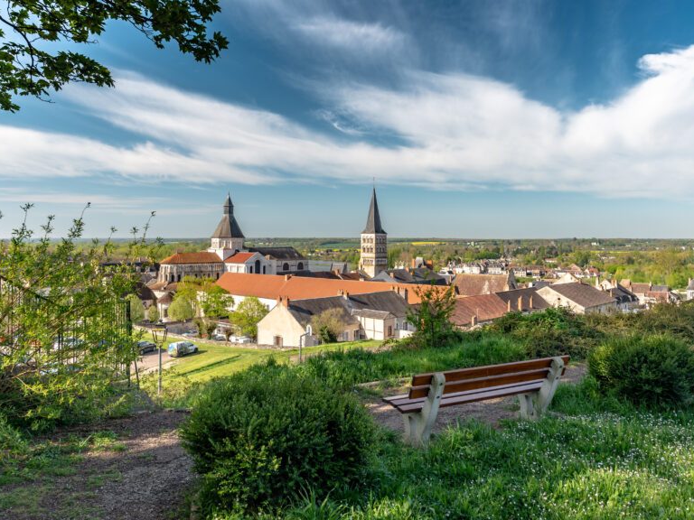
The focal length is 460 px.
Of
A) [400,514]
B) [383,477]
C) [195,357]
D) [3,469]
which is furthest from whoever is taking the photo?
[195,357]

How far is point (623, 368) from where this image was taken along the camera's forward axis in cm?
597

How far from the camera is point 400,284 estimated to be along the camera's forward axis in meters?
54.9

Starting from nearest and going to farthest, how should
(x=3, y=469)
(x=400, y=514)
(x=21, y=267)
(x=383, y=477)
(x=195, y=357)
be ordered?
(x=400, y=514)
(x=383, y=477)
(x=3, y=469)
(x=21, y=267)
(x=195, y=357)

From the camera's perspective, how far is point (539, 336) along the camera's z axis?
9.66m

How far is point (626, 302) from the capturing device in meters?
57.6

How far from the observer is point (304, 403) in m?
3.37

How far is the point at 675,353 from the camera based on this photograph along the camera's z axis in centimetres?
578

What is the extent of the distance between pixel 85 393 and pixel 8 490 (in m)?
1.58

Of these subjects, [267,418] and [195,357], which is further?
[195,357]

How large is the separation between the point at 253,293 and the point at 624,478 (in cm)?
6154

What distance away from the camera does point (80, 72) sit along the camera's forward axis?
4790mm

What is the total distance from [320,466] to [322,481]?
126mm

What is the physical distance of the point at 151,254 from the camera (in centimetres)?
614

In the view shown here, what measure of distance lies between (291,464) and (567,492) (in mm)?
1986

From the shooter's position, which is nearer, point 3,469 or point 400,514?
point 400,514

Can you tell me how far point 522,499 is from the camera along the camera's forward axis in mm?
3185

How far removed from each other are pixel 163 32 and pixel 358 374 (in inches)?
221

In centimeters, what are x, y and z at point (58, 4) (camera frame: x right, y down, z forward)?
(-258, -230, 432)

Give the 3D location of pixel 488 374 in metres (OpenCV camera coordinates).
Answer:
(1.52, 1.23, 4.86)

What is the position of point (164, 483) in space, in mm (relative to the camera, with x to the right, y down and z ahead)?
(-1543, 1911, 4038)

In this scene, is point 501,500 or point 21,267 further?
point 21,267

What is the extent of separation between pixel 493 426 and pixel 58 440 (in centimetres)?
480
